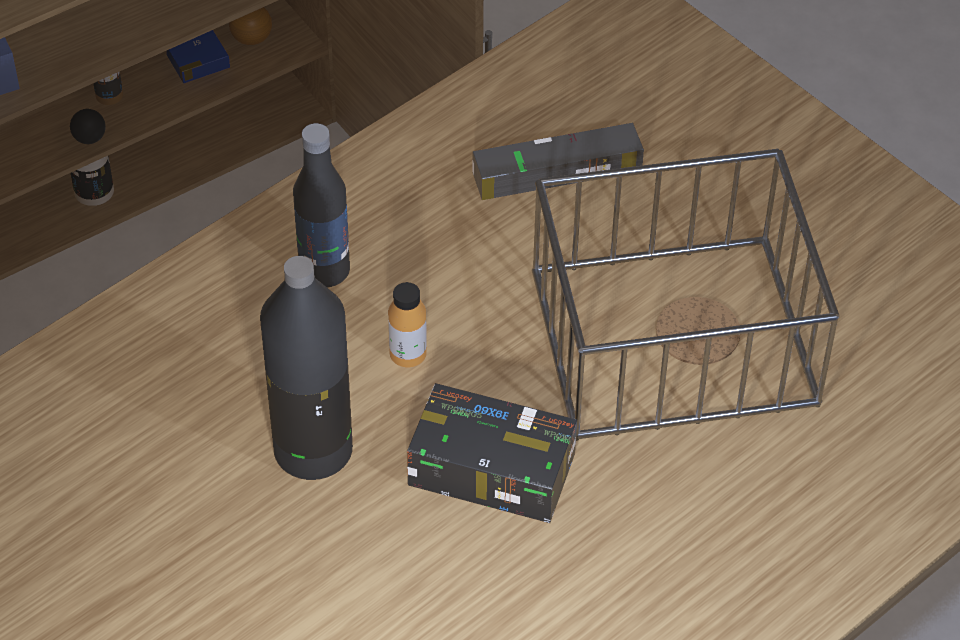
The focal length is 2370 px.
Along the viewing direction, how far away is the point at (x=572, y=585)? Answer: 8 feet
Work out how far the bottle at (x=307, y=374) is from the camera's viewpoint. Answer: 8 feet
Less than 17 feet from the camera: is that where the box at (x=491, y=452) is? Return a boolean. Answer: true
